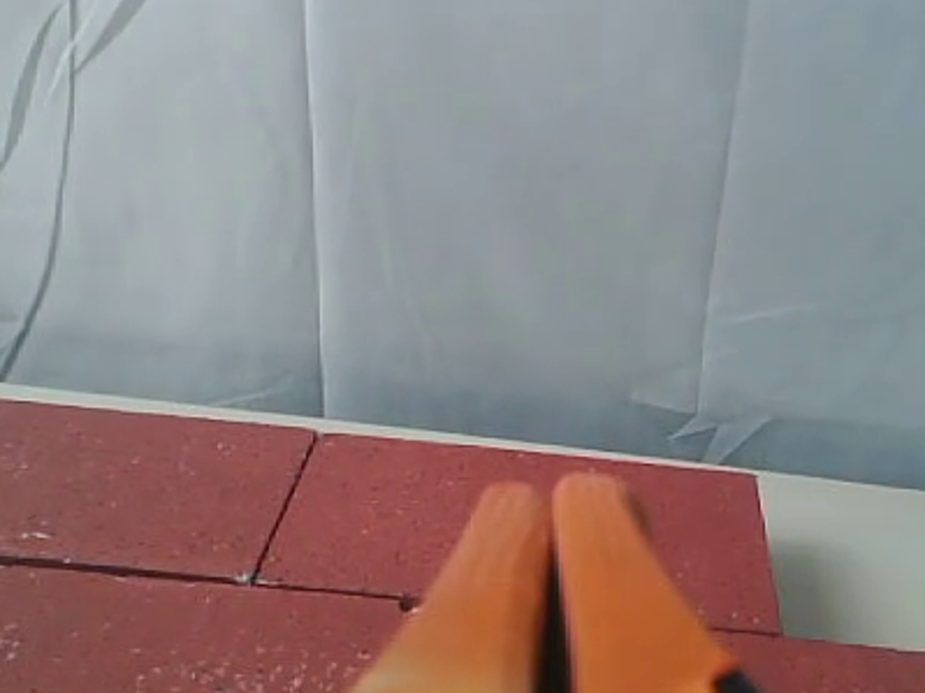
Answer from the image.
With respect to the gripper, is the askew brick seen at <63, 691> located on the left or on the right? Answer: left
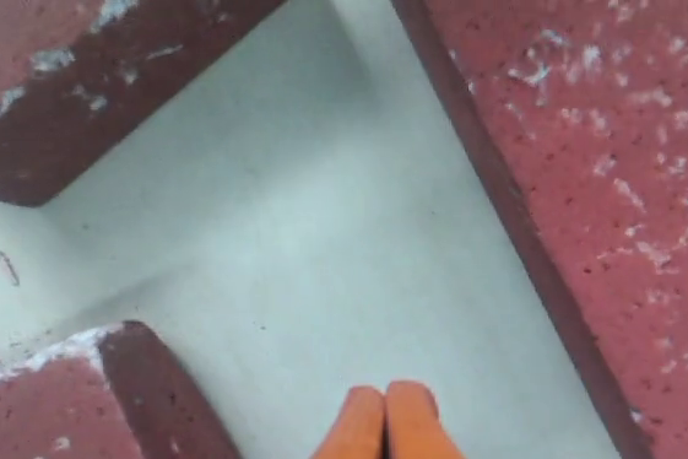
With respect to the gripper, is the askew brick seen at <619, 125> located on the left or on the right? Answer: right
